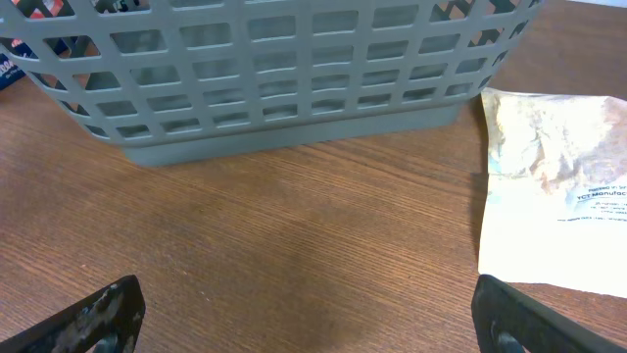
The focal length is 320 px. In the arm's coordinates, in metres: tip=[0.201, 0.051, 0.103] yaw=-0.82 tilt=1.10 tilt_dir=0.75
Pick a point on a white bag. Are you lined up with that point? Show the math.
White bag: at (554, 186)
Spot straight below the gripper: below the image
Gap right in the image ≈ 0.171 m
Gap up in the image ≈ 0.103 m
Image right, in the arm's axes = (cos(yaw), sin(yaw)) = (cos(-0.82), sin(-0.82)) = (0.682, -0.731)
Image up, in the arm's axes = (-sin(yaw), cos(yaw)) = (0.731, 0.682)
Move = gap right × image right + gap up × image up = 0.171 × (0.682, -0.731) + 0.103 × (0.731, 0.682) = (0.192, -0.055) m
Target = tip + move = (0.201, 0.051) + (0.192, -0.055) = (0.393, -0.004) m
Length of the move = √(0.192² + (-0.055)²) = 0.200 m
Lined up (within 0.02 m)? 0.200 ≥ 0.02, so no
